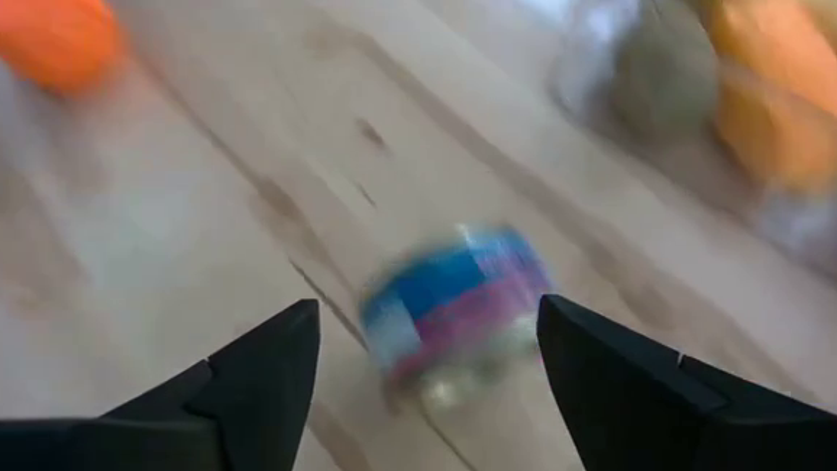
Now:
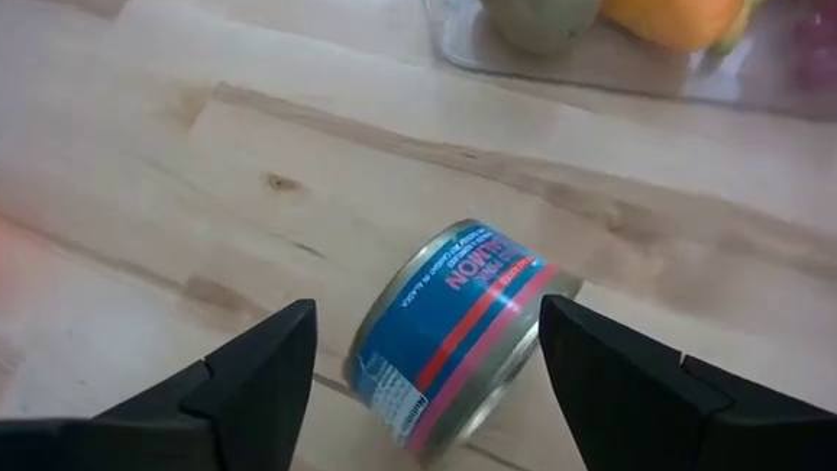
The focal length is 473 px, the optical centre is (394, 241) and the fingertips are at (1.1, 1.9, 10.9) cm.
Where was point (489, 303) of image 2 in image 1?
[497, 290]
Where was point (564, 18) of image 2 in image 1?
[673, 110]
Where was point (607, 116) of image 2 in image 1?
[672, 209]
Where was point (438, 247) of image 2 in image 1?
[477, 232]
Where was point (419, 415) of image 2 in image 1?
[407, 348]
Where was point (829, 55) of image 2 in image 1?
out of view
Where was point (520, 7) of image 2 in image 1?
[640, 85]
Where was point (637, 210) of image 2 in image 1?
[656, 297]
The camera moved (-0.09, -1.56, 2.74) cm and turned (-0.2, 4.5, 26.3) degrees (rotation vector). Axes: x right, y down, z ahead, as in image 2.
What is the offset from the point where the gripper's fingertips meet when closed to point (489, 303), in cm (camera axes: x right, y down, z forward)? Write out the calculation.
Same point in image 1: (497, 290)
Lens distortion: small
Corrected for the turn = (497, 290) rotated by (0.2, -4.5, -26.3) degrees = (470, 246)
Parallax in y = 246 - 303 = -57 px
Pixels from centre = 246 - 241 = 5 px
Depth = (focal length × move down - pixels from centre × move ahead) / parallax = (473 × (-1.56) - 5 × 2.74) / (-57) = (-737.88 - 13.7) / (-57) = -751.58 / (-57) = 13.2 cm
Right of the camera = (x - centre x) × depth / focal length = (489 - 394) × 13.2 / 473 = 2.7 cm
Down from the camera = (y - centre y) × depth / focal length = (303 - 241) × 13.2 / 473 = 1.7 cm
Offset = (right, down, depth) - fingertips = (2.7, 1.7, 13.2) - (1.1, 1.9, 10.9) = (1.6, -0.2, 2.3) cm
Would the fingertips close on that exact spot? no
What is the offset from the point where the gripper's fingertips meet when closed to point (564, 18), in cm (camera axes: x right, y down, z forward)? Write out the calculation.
Same point in image 1: (673, 110)
Lens distortion: small
Corrected for the turn = (673, 110) rotated by (0.2, -4.5, -26.3) degrees = (544, 15)
Parallax in x = 544 - 564 = -20 px
Pixels from centre = 544 - 394 = 150 px
Depth = (focal length × move right - pixels from centre × move ahead) / parallax = (473 × (-0.09) - 150 × 2.74) / (-20) = (-42.57 - 411) / (-20) = -453.57 / (-20) = 22.7 cm
Right of the camera = (x - centre x) × depth / focal length = (564 - 394) × 22.7 / 473 = 8.2 cm
Down from the camera = (y - centre y) × depth / focal length = (18 - 241) × 22.7 / 473 = -10.7 cm
Offset = (right, down, depth) - fingertips = (8.2, -10.7, 22.7) - (1.1, 1.9, 10.9) = (7.1, -12.6, 11.8) cm
Would the fingertips close on that exact spot? no
